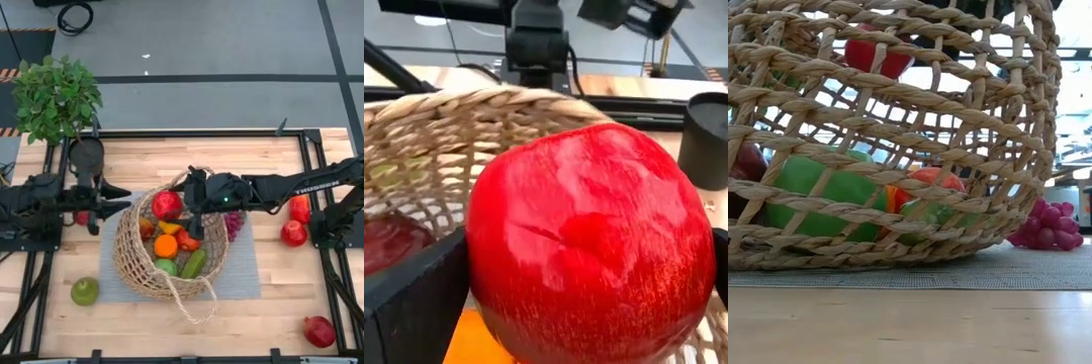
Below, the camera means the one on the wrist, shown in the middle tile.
left/right distance from the fingertips to the red apple @ column 590, row 251
(in millimeters) Format: JSON Use signs: + is right.
=> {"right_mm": -4}
